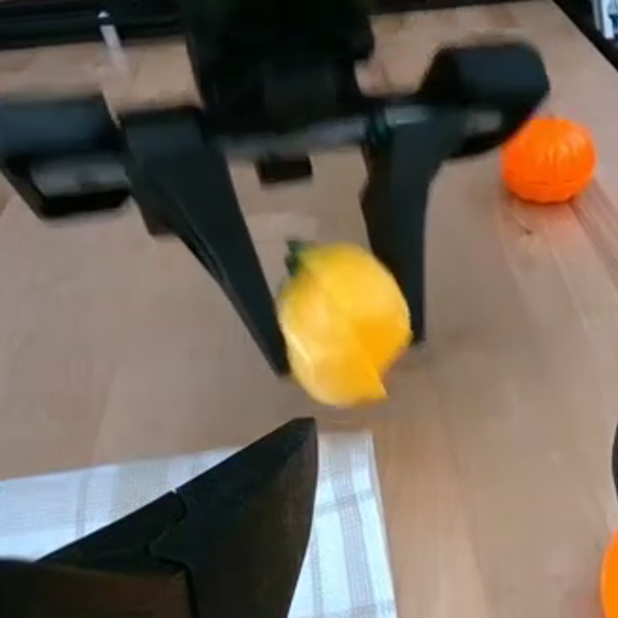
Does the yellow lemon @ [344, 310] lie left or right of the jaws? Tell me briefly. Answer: In this image, the yellow lemon @ [344, 310] sits on the gripper's left.
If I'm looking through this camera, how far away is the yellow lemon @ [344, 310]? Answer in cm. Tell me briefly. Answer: Relative to the camera, the yellow lemon @ [344, 310] sits at a depth of 18.7 cm.
